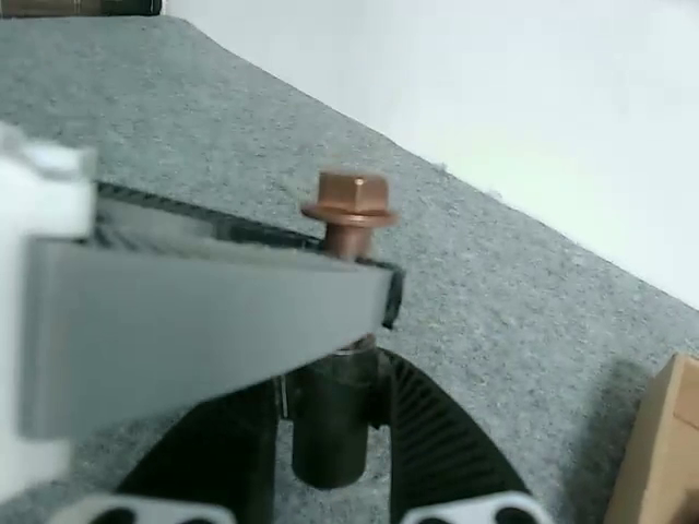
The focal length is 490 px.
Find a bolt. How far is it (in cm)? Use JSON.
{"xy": [353, 199], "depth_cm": 9.4}
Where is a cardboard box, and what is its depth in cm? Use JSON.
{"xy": [656, 490], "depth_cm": 20.4}
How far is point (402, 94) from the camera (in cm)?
50.9
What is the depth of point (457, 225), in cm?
42.2
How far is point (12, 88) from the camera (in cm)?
42.3
